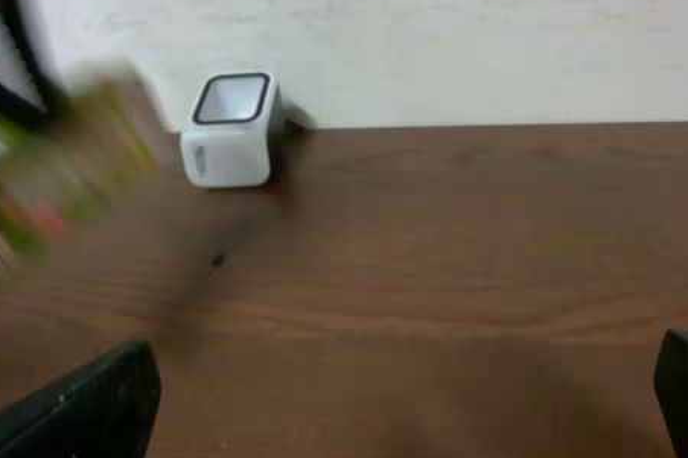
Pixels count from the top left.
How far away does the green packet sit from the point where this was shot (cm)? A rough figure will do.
22 cm
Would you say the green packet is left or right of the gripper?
Left
